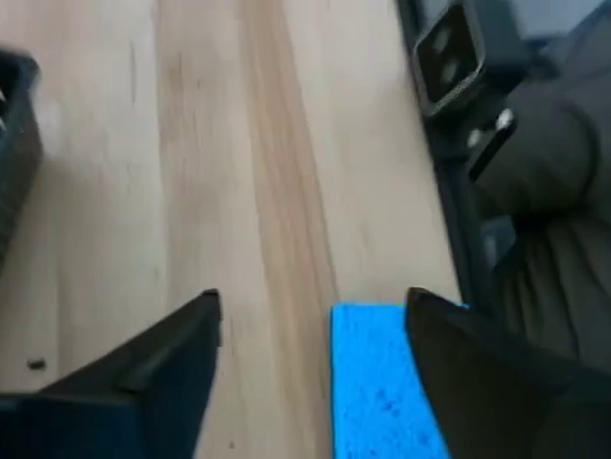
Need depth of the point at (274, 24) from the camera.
about 22.0 cm
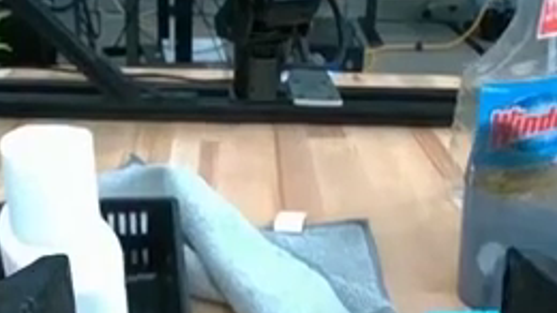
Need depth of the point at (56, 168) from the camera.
about 19.4 cm
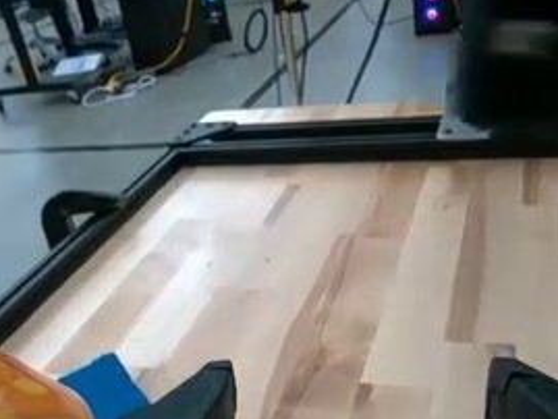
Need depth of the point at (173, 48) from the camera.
about 492.0 cm
